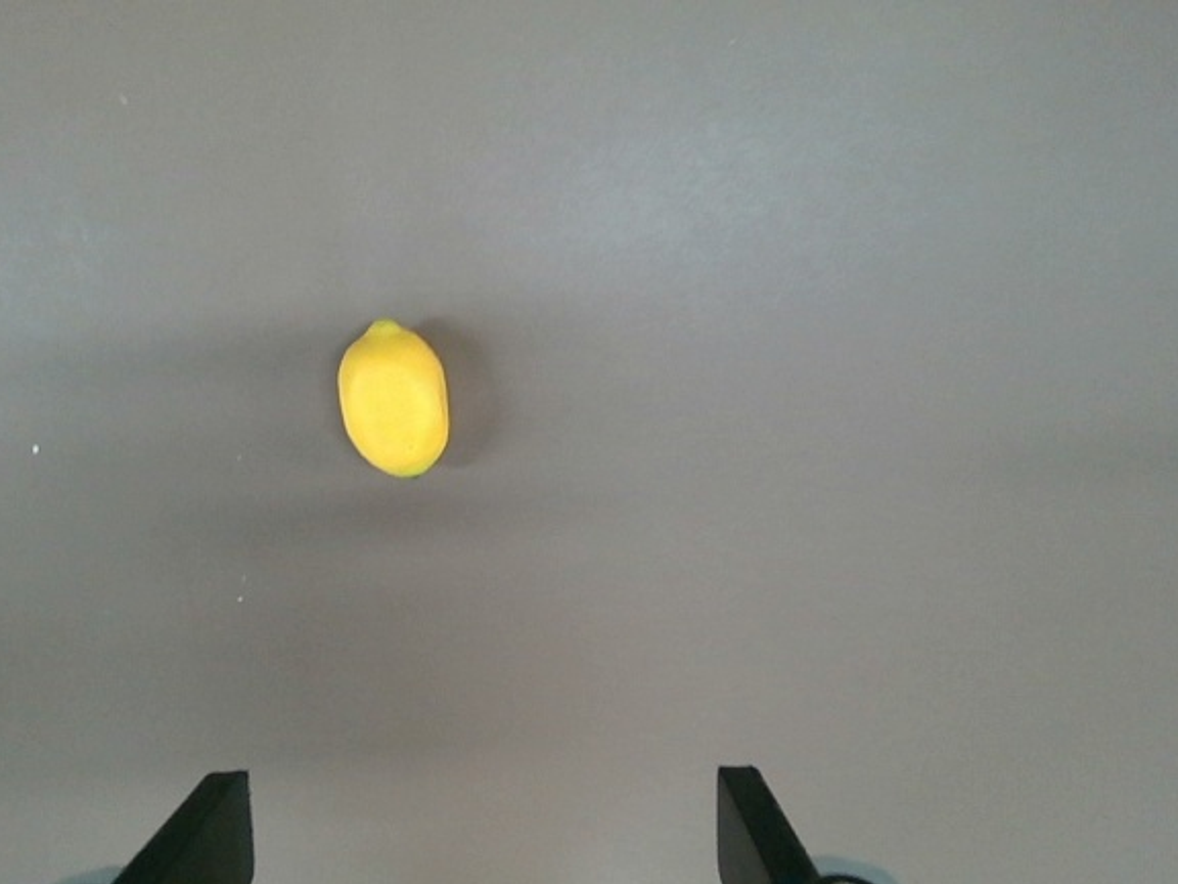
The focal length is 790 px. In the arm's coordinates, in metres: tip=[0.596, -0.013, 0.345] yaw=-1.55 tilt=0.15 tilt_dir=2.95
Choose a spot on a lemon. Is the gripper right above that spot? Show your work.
Lemon: at (393, 377)
Spot straight below the gripper: (530, 444)
Offset right in the image ≈ -0.073 m
Offset up in the image ≈ 0.050 m
Image right, in the arm's axes = (cos(yaw), sin(yaw)) = (cos(-1.55), sin(-1.55)) = (0.021, -1.000)
Image up, in the arm's axes = (-sin(yaw), cos(yaw)) = (1.000, 0.021)
Move = offset right × image right + offset up × image up = -0.073 × (0.021, -1.000) + 0.050 × (1.000, 0.021) = (0.048, 0.074) m
New position = tip + move = (0.596, -0.013) + (0.048, 0.074) = (0.644, 0.061) m
Length of the move = √(0.048² + 0.074²) = 0.088 m
Lined up (within 0.02 m)? 0.088 ≥ 0.02, so no
